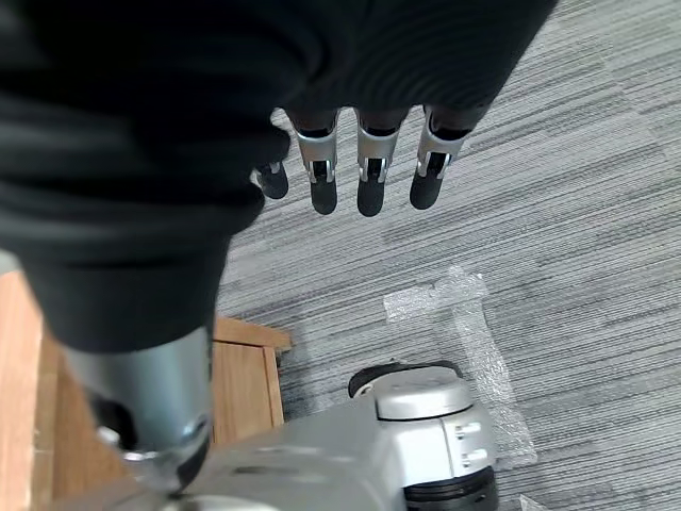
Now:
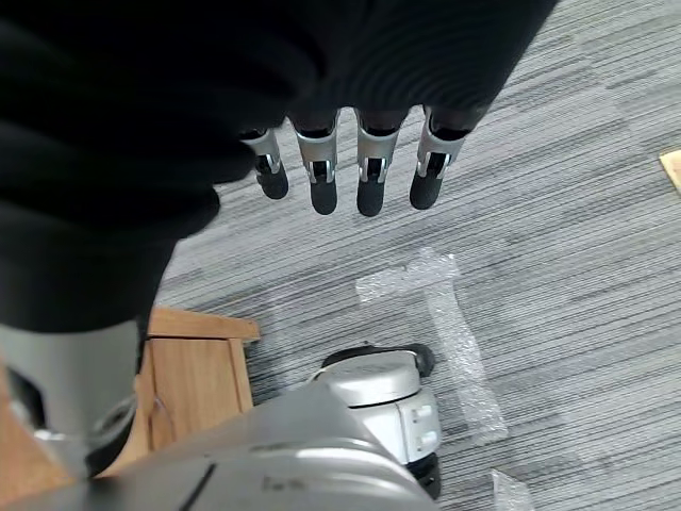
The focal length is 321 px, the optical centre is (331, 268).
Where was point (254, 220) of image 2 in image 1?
[289, 237]
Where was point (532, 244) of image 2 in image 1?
[564, 266]
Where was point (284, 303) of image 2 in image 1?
[315, 316]
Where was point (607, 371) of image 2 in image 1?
[643, 398]
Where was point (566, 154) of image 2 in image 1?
[598, 178]
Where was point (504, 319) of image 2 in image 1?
[535, 341]
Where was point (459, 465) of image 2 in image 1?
hidden
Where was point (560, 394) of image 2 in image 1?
[593, 420]
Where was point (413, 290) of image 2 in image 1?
[441, 307]
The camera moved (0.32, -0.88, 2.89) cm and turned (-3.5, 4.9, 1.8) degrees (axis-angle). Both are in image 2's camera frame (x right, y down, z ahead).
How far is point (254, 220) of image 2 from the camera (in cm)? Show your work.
Match in image 1: (289, 237)
Lens distortion: small
Without the rotation = (289, 237) rotated by (3.5, -4.9, -1.8) degrees = (259, 218)
Disparity in x = 259 − 254 = 5 px, too small to triangulate
Estimated depth ≈ 68.7 cm
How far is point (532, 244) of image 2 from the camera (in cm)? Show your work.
Match in image 1: (564, 266)
Lens distortion: small
Without the rotation = (564, 266) rotated by (3.5, -4.9, -1.8) degrees = (525, 240)
Disparity in x = 525 − 532 = -7 px, too small to triangulate
Estimated depth ≈ 57.4 cm
